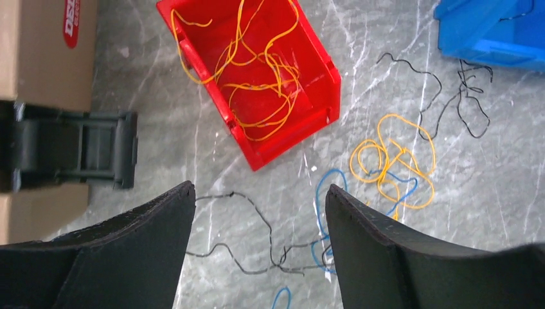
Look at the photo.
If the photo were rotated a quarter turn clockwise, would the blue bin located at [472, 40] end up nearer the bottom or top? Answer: bottom
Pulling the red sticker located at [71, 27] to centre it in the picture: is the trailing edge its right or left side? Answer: left
